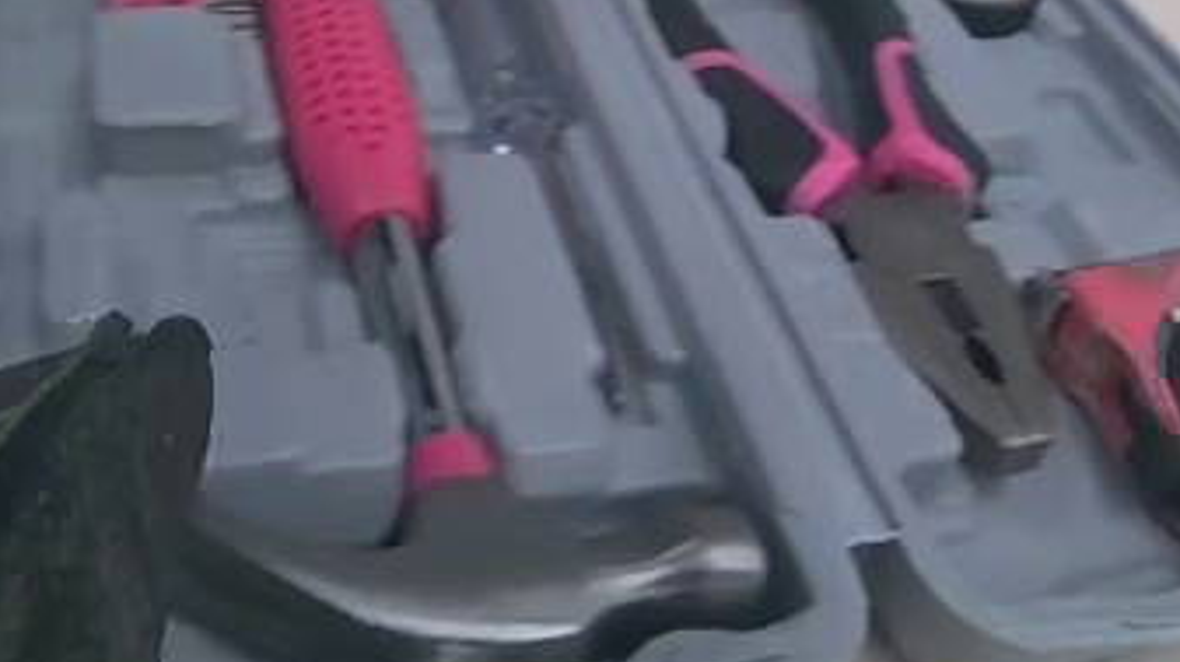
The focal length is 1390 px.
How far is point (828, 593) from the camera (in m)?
0.173
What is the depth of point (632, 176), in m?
0.226
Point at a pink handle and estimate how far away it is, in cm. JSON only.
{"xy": [337, 68], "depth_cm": 22.9}
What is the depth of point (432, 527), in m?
0.171
